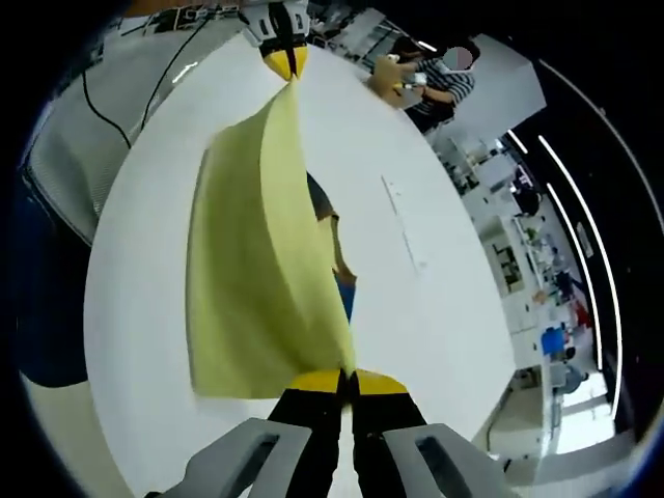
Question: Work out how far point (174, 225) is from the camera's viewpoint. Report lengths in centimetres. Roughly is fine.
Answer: 21 cm.

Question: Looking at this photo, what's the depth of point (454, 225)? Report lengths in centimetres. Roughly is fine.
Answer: 72 cm.

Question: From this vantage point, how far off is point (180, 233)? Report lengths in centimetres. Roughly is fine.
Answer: 21 cm.

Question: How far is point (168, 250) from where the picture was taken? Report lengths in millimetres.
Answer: 197 mm.

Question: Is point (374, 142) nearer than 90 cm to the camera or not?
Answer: Yep.

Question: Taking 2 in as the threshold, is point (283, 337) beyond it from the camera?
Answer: Yep.

